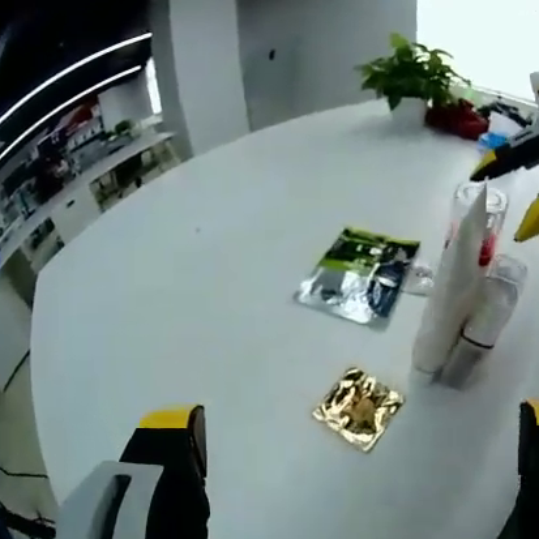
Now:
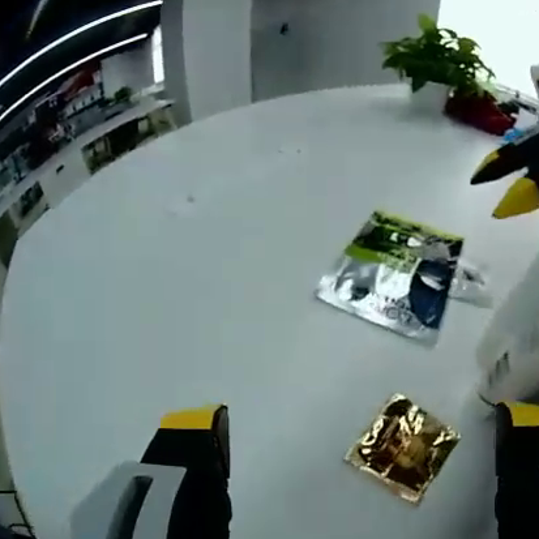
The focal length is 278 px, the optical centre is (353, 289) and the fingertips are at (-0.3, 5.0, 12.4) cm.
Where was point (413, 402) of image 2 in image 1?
[364, 372]
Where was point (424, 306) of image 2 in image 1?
[379, 299]
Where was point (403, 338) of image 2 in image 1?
[361, 326]
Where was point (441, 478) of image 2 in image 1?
[389, 430]
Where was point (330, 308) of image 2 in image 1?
[305, 308]
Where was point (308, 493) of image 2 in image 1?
[283, 442]
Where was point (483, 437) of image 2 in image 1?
[425, 400]
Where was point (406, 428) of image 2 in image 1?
[359, 392]
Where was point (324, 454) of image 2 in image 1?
[293, 413]
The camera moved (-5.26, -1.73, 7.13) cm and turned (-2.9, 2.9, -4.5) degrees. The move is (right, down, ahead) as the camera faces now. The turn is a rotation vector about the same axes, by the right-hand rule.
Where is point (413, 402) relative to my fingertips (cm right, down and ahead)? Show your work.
Same point in image 1: (364, 372)
Lens distortion: small
Without the rotation = (364, 372) rotated by (2.9, -2.9, 4.5) degrees = (344, 357)
Disparity in x = 344 - 413 = -69 px
Pixels from centre = 344 - 353 = -9 px
Depth = (focal length · move right - pixels from centre · move ahead) / disparity = (278 · (-5.26) - (-9) · 7.13) / (-69) = (-1462.28 - (-64.17)) / (-69) = -1398.11 / (-69) = 20.3 cm
Right of the camera ≈ 4.7 cm
Down from the camera ≈ 8.9 cm
Offset = (right, down, depth) - fingertips = (4.7, 8.9, 20.3) - (-0.3, 5.0, 12.4) = (5.0, 3.9, 7.9) cm
Between the fingers? no
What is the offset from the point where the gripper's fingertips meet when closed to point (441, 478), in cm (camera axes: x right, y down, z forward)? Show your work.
Same point in image 1: (389, 430)
Lens distortion: too large to triangulate
Depth by eye ≈ 15.5 cm
Right of the camera ≈ 6.2 cm
Down from the camera ≈ 13.3 cm
Offset = (right, down, depth) - fingertips = (6.2, 13.3, 15.5) - (-0.3, 5.0, 12.4) = (6.5, 8.3, 3.1) cm
Between the fingers? no
